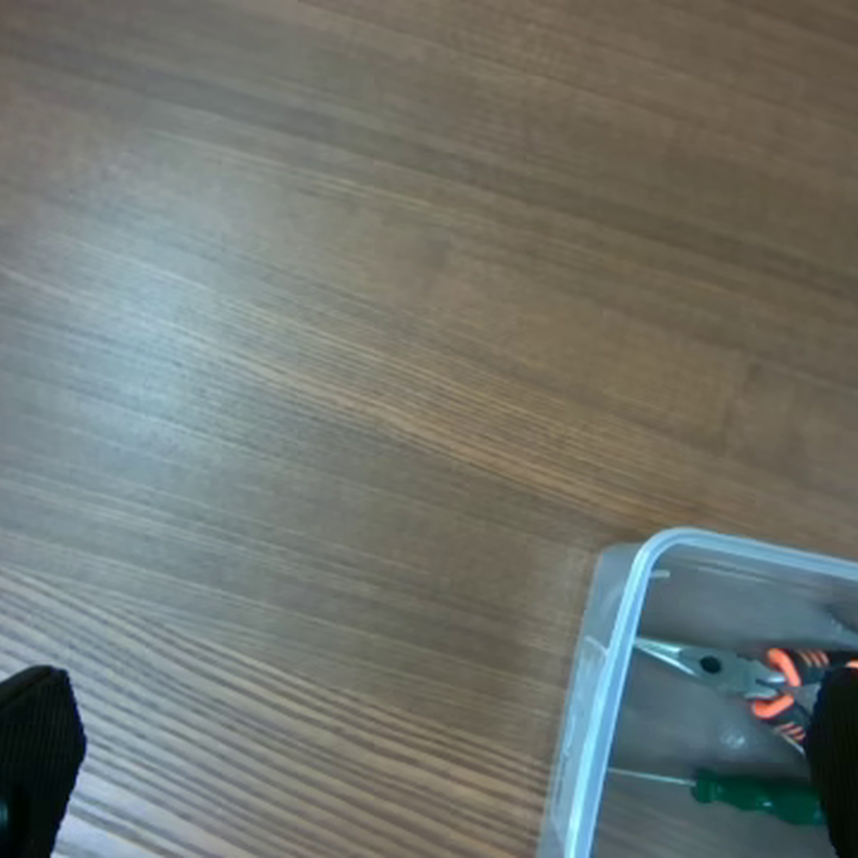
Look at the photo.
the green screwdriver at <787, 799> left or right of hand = right
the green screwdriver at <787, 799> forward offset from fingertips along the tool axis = 18.2 centimetres
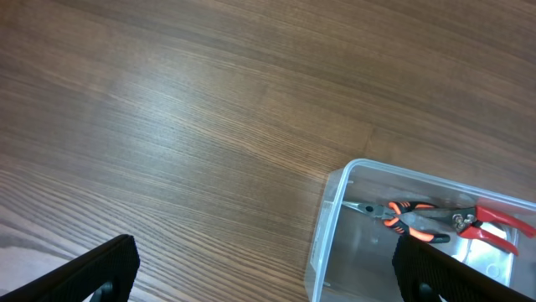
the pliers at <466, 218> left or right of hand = right
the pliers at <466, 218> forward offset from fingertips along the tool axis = 21.3 centimetres
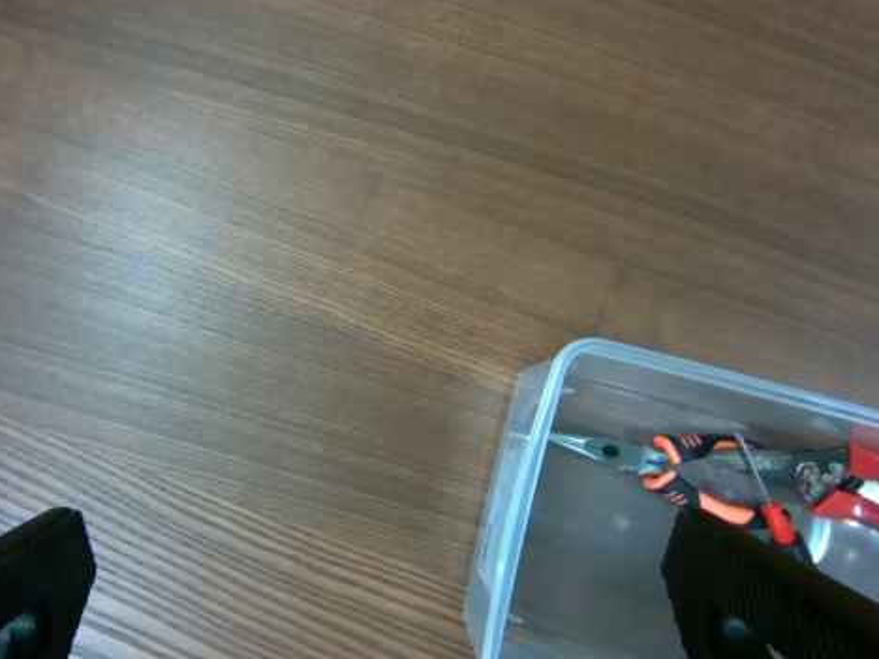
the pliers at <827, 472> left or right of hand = right
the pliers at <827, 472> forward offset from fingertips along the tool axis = 21.3 centimetres
